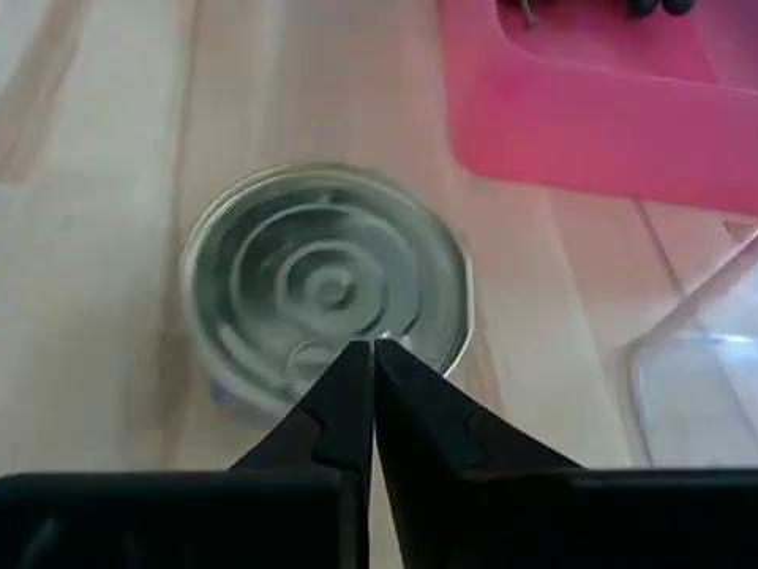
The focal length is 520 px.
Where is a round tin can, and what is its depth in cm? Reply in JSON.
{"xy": [327, 266], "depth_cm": 15.1}
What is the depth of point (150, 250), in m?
0.195
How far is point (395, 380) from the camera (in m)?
0.085
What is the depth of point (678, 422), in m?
0.188
